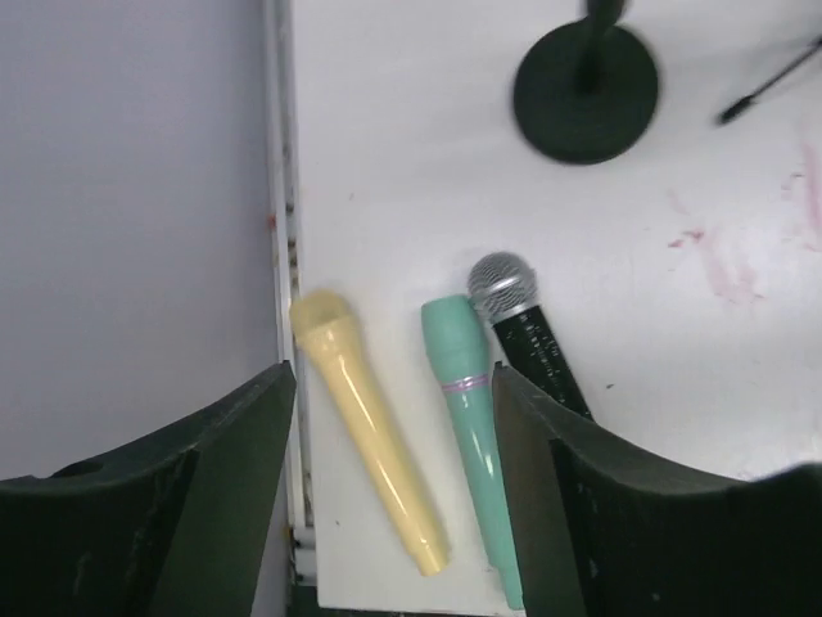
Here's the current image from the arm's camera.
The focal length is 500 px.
my fingertips and the teal microphone at pixel 452,328, less than 4 inches apart? (yes/no)
No.
Left or right of the claw is the cream microphone at pixel 324,321?
Left.
Advance the TCP 10 inches along its approach direction: would it remain short of the cream microphone at pixel 324,321? (yes/no)
No.
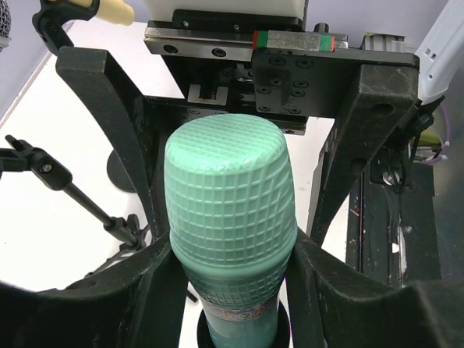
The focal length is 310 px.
my fingertips and the black clip at pixel 54,13, less than 5 inches apart? (yes/no)
No.
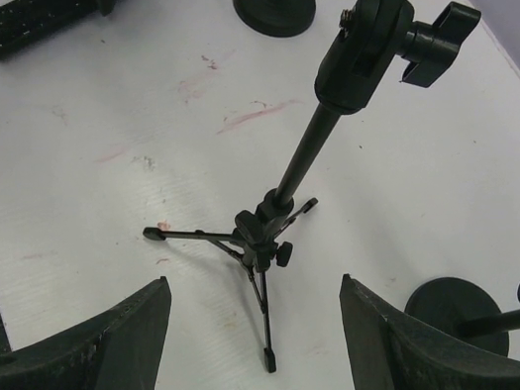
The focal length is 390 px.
my fingertips and the tripod stand at pixel 379,31, less than 8 inches apart? (yes/no)
Yes.
